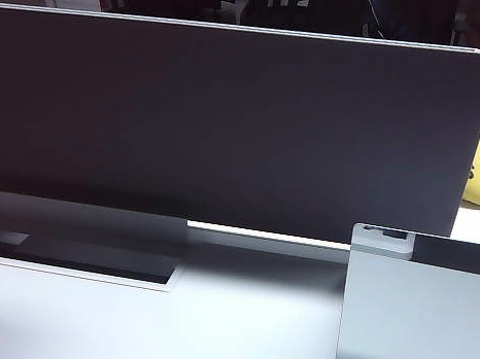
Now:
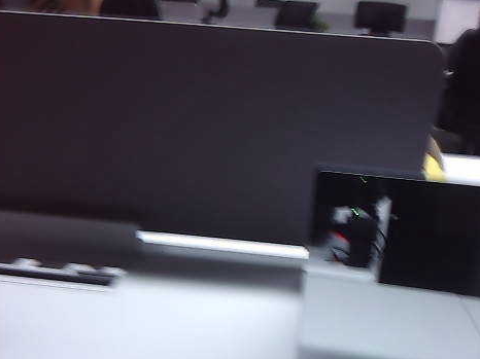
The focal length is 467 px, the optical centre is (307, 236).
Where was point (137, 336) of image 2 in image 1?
[190, 344]
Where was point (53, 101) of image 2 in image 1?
[100, 100]
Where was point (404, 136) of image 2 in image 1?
[452, 149]
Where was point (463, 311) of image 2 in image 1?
out of view
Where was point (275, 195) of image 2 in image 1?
[317, 196]
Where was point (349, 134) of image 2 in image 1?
[395, 144]
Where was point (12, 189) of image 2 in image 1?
[67, 177]
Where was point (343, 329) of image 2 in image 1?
out of view
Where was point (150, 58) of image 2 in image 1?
[194, 63]
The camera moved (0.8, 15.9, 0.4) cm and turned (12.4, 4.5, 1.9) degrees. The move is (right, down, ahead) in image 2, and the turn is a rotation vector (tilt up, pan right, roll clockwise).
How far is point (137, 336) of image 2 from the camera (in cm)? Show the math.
Same point in image 1: (190, 344)
Lens distortion: small
Without the rotation = (190, 344) rotated by (-12.4, -4.5, -1.9) degrees = (145, 467)
Shift in y = 467 - 336 = 131 px
Pixels from centre = 467 - 236 = 231 px
Depth = (focal length × move down - pixels from centre × move ahead) / shift = (467 × 15.9 - 231 × 0.4) / 131 = (7425.3 - 92.4) / 131 = 7332.9 / 131 = 56.0 cm
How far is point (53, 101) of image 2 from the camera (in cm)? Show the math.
Same point in image 1: (100, 100)
Lens distortion: small
Without the rotation = (100, 100) rotated by (-12.4, -4.5, -1.9) degrees = (60, 209)
Shift in y = 209 - 101 = 108 px
Pixels from centre = 209 - 236 = -27 px
Depth = (focal length × move down - pixels from centre × move ahead) / shift = (467 × 15.9 - (-27) × 0.4) / 108 = (7425.3 - (-10.8)) / 108 = 7436.1 / 108 = 68.9 cm
